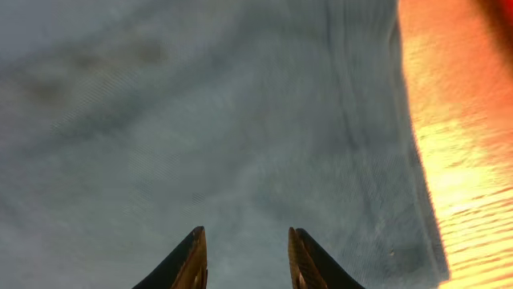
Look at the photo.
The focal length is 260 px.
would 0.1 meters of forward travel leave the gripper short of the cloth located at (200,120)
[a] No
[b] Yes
a
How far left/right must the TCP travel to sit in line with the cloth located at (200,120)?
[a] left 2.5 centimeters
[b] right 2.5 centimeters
a
